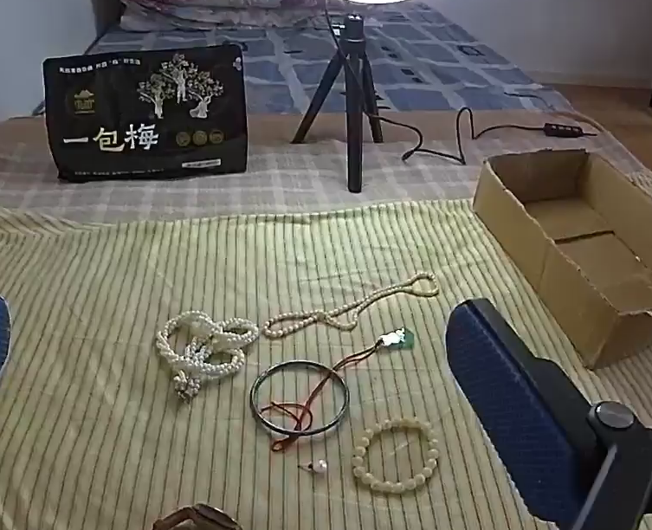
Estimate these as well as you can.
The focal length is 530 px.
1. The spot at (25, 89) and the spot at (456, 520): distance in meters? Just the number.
0.842
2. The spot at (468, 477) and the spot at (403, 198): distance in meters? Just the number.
0.345
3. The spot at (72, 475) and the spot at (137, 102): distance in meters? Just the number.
0.418
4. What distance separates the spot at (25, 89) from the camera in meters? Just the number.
0.737
